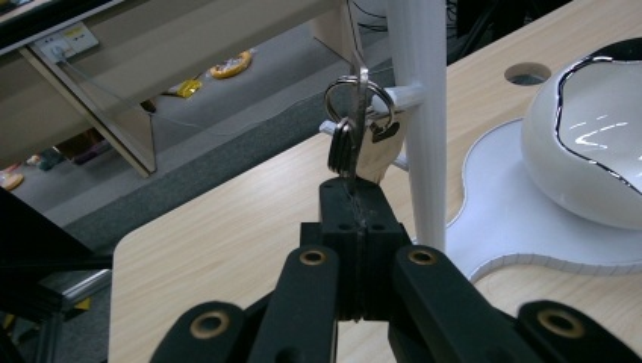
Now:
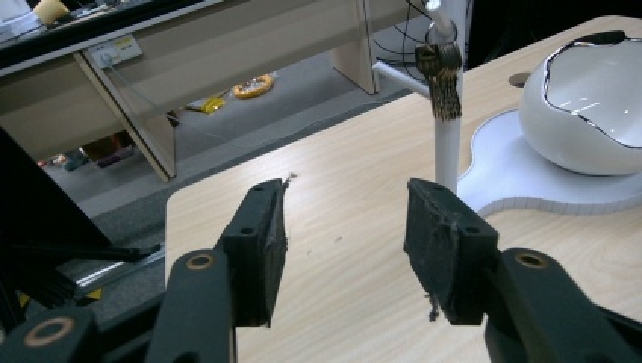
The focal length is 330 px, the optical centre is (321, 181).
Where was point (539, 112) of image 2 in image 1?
[549, 154]
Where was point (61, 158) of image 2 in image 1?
[34, 157]
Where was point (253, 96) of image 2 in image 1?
[231, 75]
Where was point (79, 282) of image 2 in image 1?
[65, 292]
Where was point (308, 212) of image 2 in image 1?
[271, 268]
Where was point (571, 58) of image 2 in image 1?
[590, 73]
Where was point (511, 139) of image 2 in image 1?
[510, 165]
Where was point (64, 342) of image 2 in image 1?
on the gripper
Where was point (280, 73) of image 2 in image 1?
[259, 48]
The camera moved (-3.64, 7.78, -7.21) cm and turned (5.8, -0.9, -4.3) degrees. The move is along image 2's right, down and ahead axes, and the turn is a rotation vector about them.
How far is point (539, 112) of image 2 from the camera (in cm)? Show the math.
Same point in image 1: (549, 154)
Lens distortion: small
Without the rotation = (549, 154) rotated by (-5.8, 0.9, 4.3) degrees = (557, 205)
Disparity in y = 205 - 112 = 93 px
Pixels from centre = 205 - 181 = 24 px
Depth = (focal length * move down - pixels from centre * move ahead) / disparity = (330 * 7.78 - 24 * (-7.21)) / 93 = (2567.4 - (-173.04)) / 93 = 2740.44 / 93 = 29.5 cm
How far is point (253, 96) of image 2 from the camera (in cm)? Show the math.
Same point in image 1: (231, 75)
Lens distortion: small
Without the rotation = (231, 75) rotated by (-5.8, 0.9, 4.3) degrees = (246, 105)
Disparity in y = 105 - 96 = 9 px, too small to triangulate
Depth by eye: about 228.1 cm
